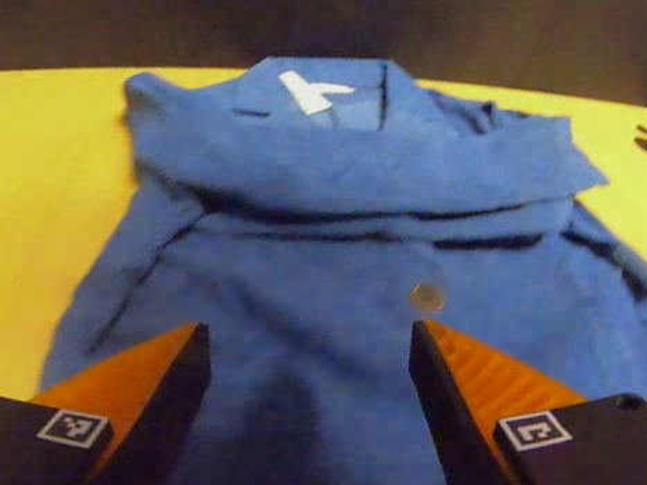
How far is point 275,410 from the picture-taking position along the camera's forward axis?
8.06 inches

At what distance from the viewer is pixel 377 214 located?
0.975 feet

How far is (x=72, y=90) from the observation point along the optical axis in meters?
0.41

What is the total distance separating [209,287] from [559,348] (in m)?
0.22

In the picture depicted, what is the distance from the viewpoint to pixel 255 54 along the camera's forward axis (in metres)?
0.47

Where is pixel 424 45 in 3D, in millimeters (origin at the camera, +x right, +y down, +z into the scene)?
(122, -258, 461)

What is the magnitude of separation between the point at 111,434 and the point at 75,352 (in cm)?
14.9

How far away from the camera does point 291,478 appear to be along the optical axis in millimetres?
181

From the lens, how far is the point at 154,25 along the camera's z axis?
41.4 cm

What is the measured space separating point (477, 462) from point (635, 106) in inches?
30.46

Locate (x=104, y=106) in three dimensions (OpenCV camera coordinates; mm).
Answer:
(-227, -152, 396)

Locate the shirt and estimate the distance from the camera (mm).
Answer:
(340, 277), 276 mm

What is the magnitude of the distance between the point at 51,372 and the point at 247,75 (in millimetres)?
371

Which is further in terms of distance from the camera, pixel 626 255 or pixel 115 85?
pixel 115 85

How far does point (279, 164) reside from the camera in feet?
1.00

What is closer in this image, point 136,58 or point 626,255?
point 626,255

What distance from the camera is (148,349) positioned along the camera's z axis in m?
0.12

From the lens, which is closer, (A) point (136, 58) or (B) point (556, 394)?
(B) point (556, 394)
